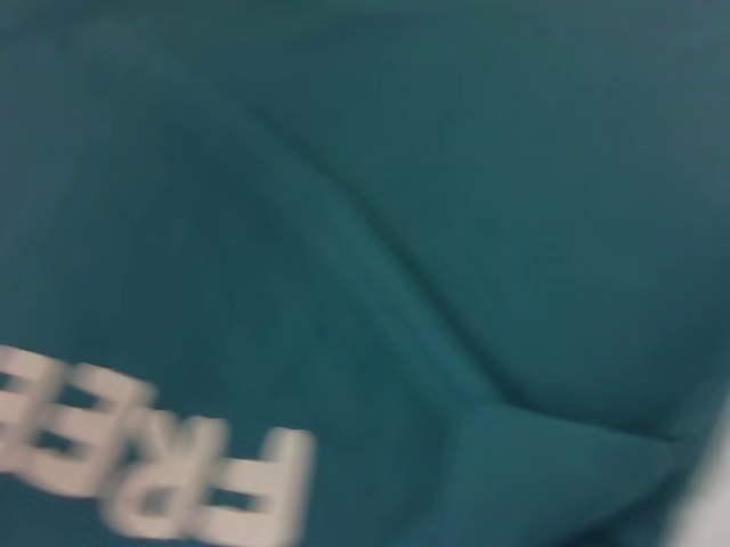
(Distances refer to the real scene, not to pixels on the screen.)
The distance of the point at <234, 284> from the point at <301, 97> is about 12.8 cm.
In the real scene, the point at <76, 319> and the point at <204, 332> are separated by 5.8 cm, point to point.
In camera coordinates, the point at <492, 413> has a depth of 25.2 cm.
The point at <76, 319> is at a depth of 30.6 cm.
Looking at the point at <301, 97> and the point at <204, 332>, what sits nearer the lens is the point at <204, 332>.
The point at <234, 284> is more remote from the camera than the point at <694, 381> by 4.4 cm.
The picture puts the point at <411, 378> at a depth of 27.5 cm.
